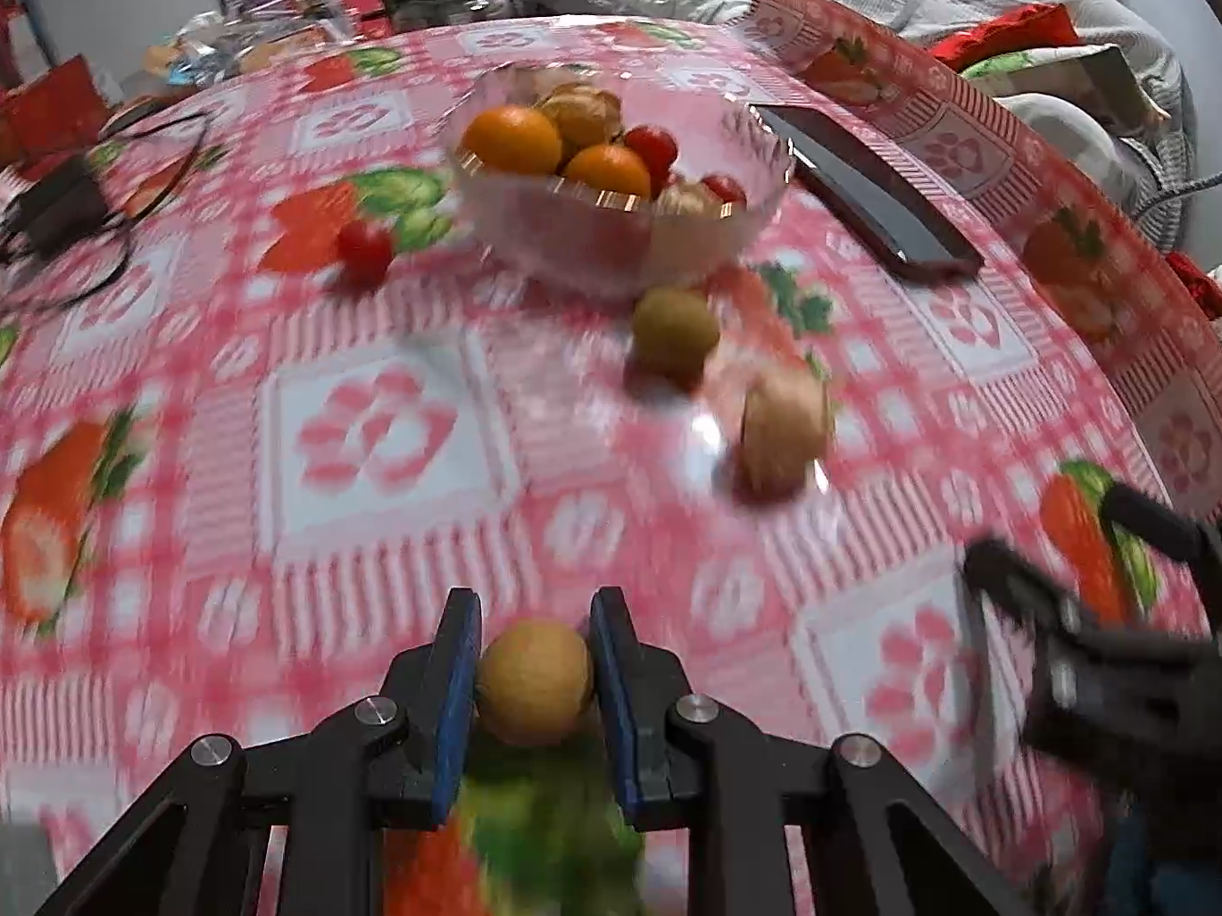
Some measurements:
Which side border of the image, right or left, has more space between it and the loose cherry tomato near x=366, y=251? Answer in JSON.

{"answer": "right"}

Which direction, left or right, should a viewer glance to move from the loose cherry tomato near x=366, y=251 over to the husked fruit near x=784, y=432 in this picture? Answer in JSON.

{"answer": "right"}

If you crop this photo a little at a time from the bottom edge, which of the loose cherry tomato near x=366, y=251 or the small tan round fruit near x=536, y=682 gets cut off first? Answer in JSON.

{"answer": "the small tan round fruit"}

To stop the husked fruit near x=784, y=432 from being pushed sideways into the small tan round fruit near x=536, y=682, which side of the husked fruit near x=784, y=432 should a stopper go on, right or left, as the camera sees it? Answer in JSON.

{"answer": "left"}

